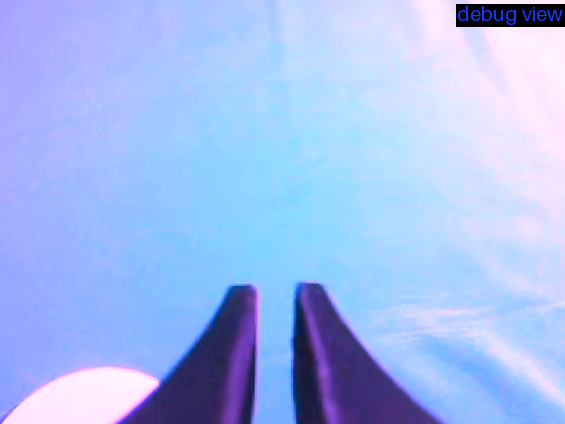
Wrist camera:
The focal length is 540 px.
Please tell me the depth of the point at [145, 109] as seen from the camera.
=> roughly 336 mm
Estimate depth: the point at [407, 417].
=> roughly 72 mm
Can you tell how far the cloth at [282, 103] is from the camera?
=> roughly 343 mm
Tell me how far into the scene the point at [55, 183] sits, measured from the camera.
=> roughly 323 mm
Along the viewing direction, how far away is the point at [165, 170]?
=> roughly 330 mm
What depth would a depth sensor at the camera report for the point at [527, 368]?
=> roughly 324 mm
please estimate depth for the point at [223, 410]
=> roughly 73 mm
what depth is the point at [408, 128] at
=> roughly 346 mm
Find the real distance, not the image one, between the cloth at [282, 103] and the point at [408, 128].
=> roughly 83 mm
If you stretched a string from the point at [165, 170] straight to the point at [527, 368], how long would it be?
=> roughly 243 mm
